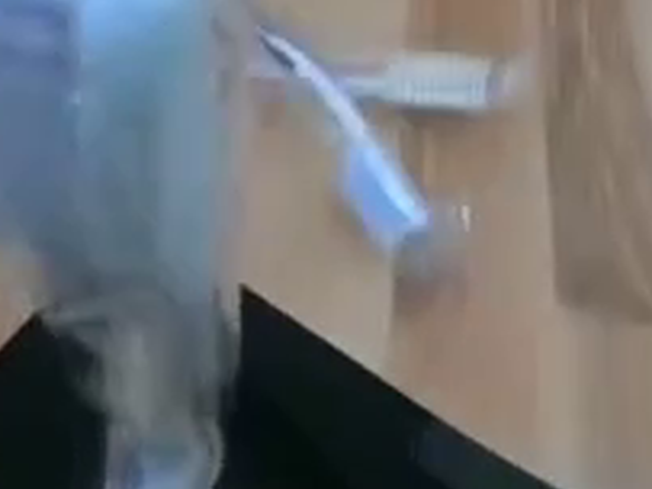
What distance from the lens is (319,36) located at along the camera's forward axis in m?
0.36

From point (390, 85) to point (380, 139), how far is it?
1.9 centimetres

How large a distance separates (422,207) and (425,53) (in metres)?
0.07

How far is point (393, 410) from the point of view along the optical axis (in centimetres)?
8.1

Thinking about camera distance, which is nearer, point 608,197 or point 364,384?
point 364,384

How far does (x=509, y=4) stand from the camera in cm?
37.8

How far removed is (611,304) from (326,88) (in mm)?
98

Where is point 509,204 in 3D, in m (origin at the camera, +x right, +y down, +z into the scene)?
(0.051, -0.012, 0.325)

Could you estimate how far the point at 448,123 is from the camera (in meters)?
0.34

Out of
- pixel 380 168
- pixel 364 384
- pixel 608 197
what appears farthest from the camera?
pixel 608 197

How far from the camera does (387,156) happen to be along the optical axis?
311 millimetres

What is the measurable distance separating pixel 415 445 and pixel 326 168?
0.25 m

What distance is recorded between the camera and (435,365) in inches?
11.40

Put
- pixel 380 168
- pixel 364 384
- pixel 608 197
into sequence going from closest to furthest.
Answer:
pixel 364 384 < pixel 380 168 < pixel 608 197

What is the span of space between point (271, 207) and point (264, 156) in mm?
19

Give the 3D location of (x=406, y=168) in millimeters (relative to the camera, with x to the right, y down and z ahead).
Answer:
(23, -23, 328)

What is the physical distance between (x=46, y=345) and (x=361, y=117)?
258 millimetres

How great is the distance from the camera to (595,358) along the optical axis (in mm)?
299

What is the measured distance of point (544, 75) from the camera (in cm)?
36.0

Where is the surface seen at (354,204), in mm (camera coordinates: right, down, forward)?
(7, -12, 313)

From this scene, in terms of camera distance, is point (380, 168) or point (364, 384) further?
point (380, 168)

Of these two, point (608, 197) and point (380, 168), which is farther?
point (608, 197)

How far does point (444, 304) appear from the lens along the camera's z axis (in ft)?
0.99
